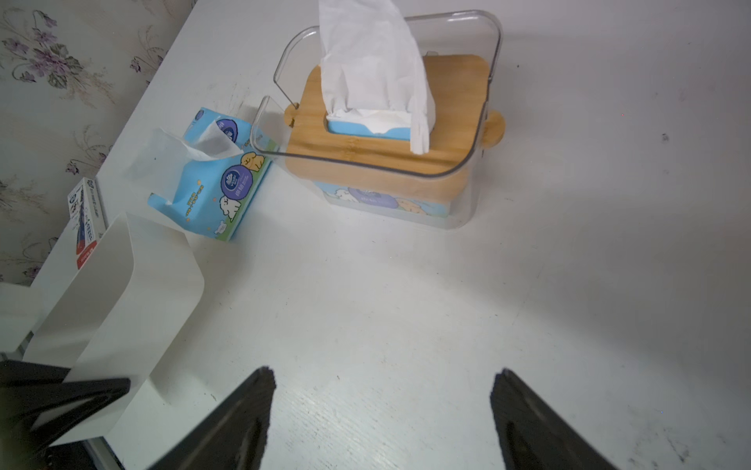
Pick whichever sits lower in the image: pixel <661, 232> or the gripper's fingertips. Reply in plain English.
The gripper's fingertips are lower in the image.
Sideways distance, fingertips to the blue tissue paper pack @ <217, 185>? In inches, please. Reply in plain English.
The horizontal offset in the image from the tool tip to the blue tissue paper pack @ <217, 185> is 7.3 inches to the left.
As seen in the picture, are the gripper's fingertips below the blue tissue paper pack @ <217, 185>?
Yes.
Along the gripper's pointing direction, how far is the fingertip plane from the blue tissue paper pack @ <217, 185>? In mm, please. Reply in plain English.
Along where the gripper points, the separation between its tips and the blue tissue paper pack @ <217, 185> is 228 millimetres.
